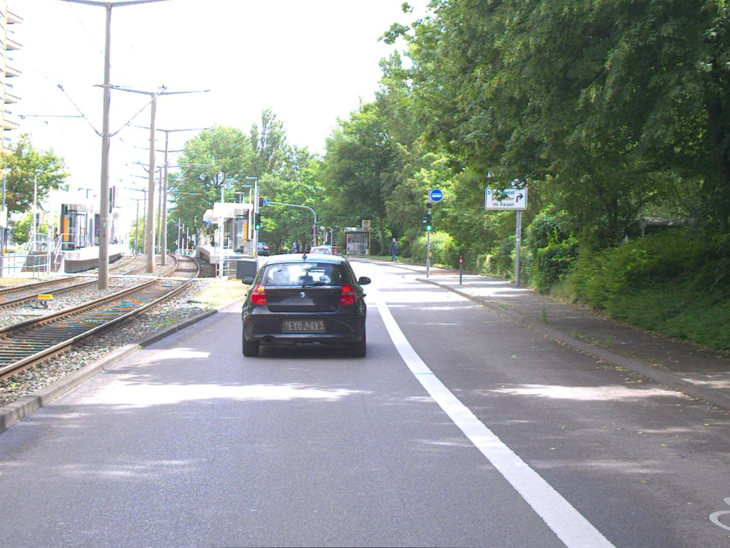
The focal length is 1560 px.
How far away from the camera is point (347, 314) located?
20.6 m

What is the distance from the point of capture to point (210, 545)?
26.3 feet

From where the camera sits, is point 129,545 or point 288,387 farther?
point 288,387

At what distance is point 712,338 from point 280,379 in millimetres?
7655

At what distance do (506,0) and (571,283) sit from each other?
84.0ft

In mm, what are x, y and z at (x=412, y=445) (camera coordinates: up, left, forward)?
(-1346, -375, 12384)

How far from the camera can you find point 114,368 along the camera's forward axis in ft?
62.7

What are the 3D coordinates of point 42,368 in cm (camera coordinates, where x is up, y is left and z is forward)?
(-117, 399, 1928)

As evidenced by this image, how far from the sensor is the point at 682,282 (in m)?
31.1

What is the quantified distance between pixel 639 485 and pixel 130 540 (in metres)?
3.67

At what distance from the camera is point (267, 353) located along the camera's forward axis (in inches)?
828

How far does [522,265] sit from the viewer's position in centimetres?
6548

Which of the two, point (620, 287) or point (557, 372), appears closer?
point (557, 372)

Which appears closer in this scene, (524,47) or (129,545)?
(129,545)

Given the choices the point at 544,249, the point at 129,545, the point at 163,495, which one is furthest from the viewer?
the point at 544,249

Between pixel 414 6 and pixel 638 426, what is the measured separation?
61.3ft

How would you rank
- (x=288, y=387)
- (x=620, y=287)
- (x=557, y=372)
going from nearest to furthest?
1. (x=288, y=387)
2. (x=557, y=372)
3. (x=620, y=287)

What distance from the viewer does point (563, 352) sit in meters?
23.0

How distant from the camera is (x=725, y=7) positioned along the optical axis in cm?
1734

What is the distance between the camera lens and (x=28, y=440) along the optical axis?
1220 cm

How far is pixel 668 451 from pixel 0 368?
35.0 feet

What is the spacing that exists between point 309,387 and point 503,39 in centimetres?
662

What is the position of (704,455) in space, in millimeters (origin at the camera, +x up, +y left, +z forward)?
(-1362, -2560, 11842)
